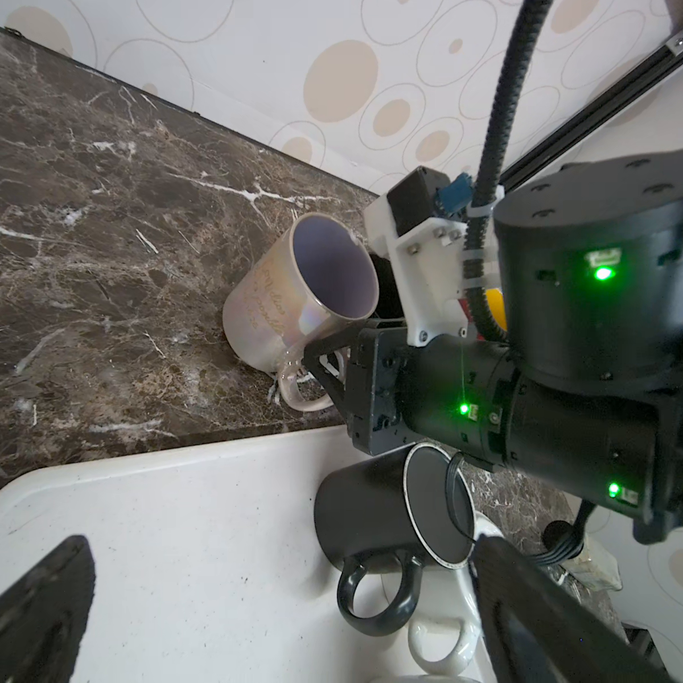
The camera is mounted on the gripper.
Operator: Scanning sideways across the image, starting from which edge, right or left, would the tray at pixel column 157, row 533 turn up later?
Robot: right
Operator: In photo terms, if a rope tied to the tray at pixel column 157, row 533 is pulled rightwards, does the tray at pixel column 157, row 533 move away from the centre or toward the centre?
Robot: toward the centre
